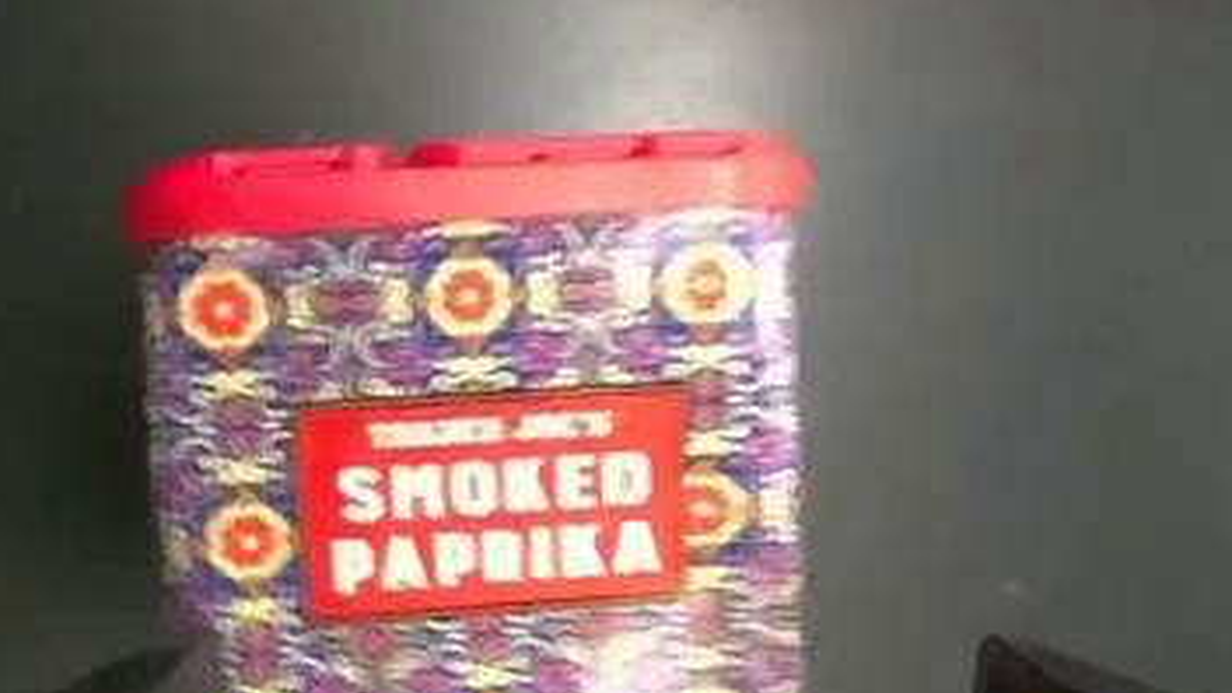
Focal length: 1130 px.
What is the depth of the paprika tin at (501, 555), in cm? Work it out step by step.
True size: about 5.8 cm
Endpoints: (171, 573), (800, 539)
Size in pixels = sqrt((800 - 171)^2 + (573 - 539)^2) = 630 px
Distance = focal length * true size / size in pixels = 1130 * 5.8 / 630 = 10.4 cm
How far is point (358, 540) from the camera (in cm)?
10.0
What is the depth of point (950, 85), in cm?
15.4
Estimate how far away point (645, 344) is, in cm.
10.1
